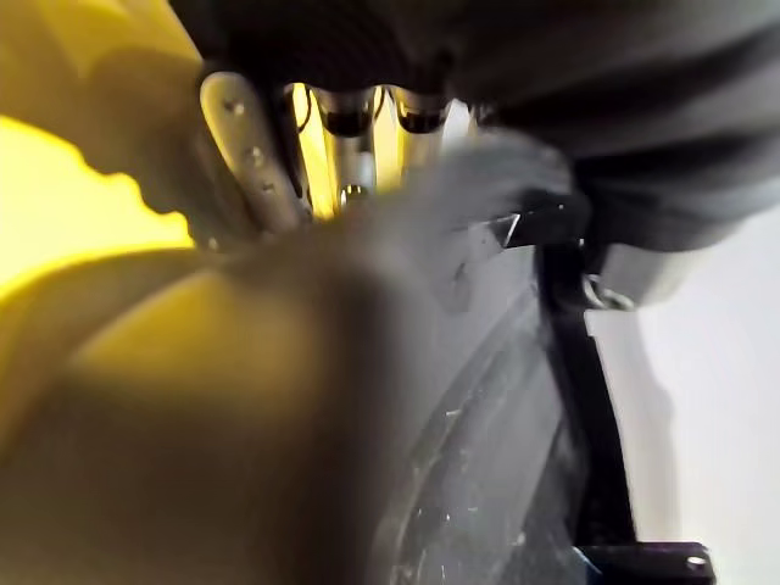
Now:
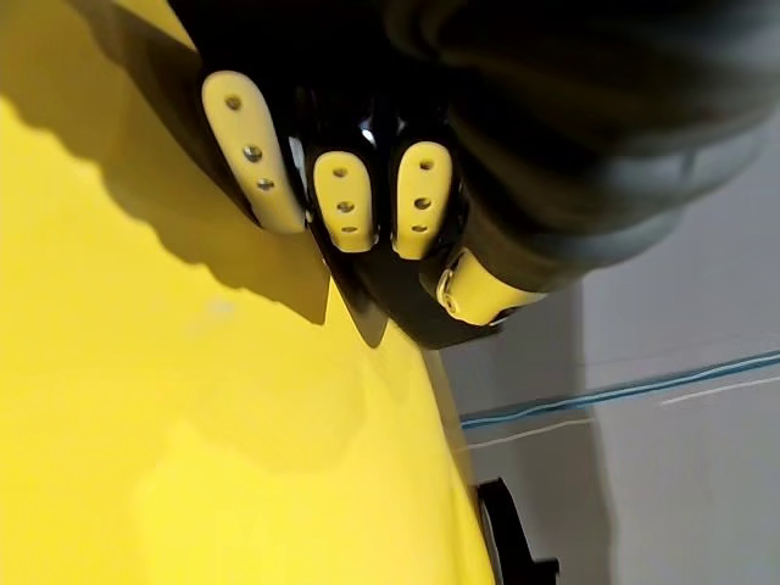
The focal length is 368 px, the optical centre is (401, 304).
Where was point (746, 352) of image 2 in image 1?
out of view
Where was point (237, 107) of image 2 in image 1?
moved
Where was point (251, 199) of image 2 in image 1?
on the gripper
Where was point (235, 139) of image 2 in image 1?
moved
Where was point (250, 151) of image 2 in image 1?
moved
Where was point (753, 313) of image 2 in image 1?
out of view
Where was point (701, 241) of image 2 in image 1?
out of view
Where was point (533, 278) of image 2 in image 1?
on the gripper
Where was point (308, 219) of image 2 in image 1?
on the gripper
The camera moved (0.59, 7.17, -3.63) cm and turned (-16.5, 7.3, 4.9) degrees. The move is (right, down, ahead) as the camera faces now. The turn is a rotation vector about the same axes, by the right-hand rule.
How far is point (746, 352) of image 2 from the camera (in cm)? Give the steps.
In image 1: out of view, so can't triangulate
Estimated depth ≈ 73.4 cm
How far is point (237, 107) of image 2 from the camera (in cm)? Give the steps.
In image 1: it moved, so can't triangulate
Estimated depth ≈ 8.8 cm
